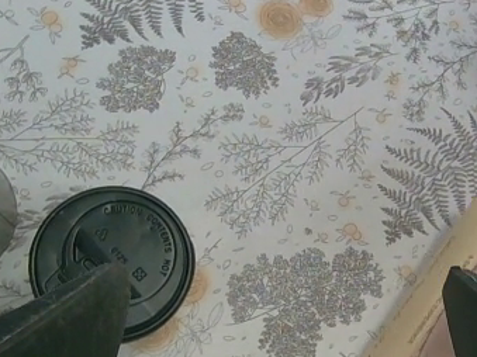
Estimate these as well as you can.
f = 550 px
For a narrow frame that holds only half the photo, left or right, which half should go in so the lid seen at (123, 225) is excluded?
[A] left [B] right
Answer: B
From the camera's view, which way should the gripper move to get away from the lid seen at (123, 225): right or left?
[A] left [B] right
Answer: B
